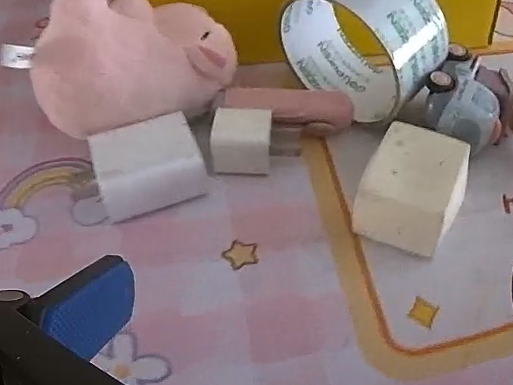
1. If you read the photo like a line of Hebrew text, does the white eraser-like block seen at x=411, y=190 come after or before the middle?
before
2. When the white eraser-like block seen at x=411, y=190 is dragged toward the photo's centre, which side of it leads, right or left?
left
